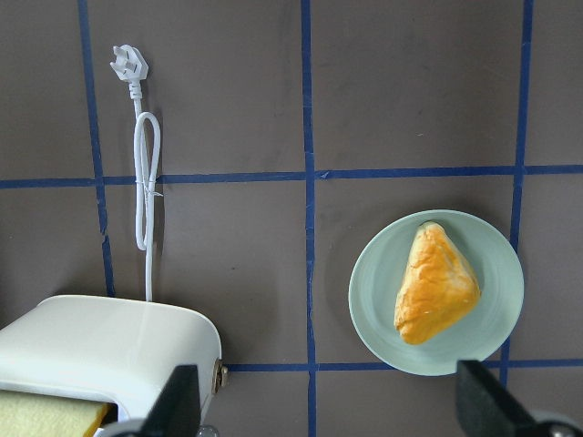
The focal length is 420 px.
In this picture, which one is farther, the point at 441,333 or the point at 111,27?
the point at 441,333

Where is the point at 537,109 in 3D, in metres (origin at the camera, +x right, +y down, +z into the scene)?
(0.266, -0.117, 0.464)

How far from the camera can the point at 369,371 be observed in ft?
1.73

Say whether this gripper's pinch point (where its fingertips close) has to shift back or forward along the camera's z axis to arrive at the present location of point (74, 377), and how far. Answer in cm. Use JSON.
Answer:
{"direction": "forward", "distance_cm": 20.0}

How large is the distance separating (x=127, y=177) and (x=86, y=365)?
21.7cm

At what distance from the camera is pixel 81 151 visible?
485 millimetres

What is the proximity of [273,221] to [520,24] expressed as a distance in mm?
344

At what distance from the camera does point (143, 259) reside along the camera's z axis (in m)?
0.51

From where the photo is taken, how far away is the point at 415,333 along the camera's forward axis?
1.558 ft

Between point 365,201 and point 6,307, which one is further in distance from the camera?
point 6,307

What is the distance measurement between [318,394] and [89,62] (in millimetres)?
478

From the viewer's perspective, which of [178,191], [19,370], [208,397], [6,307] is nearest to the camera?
[19,370]

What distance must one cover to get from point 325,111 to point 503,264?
26.6 centimetres

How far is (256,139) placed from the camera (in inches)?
18.79

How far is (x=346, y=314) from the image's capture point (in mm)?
513

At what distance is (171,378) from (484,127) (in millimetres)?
444

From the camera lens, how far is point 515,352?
0.52 meters

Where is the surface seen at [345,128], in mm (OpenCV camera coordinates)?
(55, -98, 473)

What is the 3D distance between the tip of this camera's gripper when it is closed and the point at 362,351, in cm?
38.4

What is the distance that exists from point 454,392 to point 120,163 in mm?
493

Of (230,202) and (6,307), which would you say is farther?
(6,307)

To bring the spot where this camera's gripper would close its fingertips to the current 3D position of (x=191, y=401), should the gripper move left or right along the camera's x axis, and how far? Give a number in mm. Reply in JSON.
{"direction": "left", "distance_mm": 44}

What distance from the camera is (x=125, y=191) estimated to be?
1.618 feet

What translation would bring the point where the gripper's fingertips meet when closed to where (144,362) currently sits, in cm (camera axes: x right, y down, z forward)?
(-14.8, 7.2, 21.8)

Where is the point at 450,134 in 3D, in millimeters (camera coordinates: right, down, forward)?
(172, -91, 471)

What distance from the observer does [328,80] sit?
46.4cm

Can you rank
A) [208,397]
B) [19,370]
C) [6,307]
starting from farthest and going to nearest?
[6,307] → [208,397] → [19,370]
